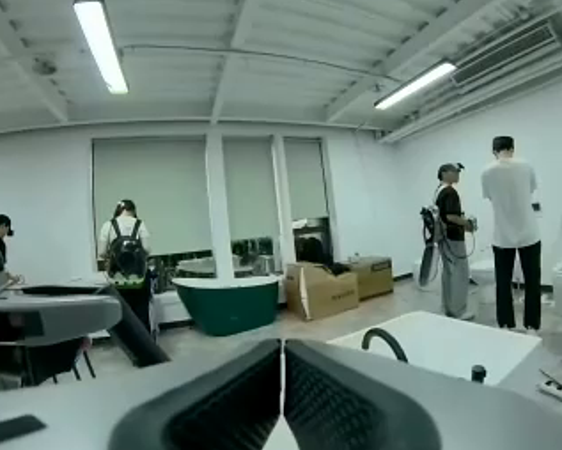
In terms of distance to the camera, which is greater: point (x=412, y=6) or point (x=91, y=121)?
point (x=91, y=121)
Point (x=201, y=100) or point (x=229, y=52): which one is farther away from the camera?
point (x=201, y=100)
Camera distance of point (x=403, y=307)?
roughly 3.02 m
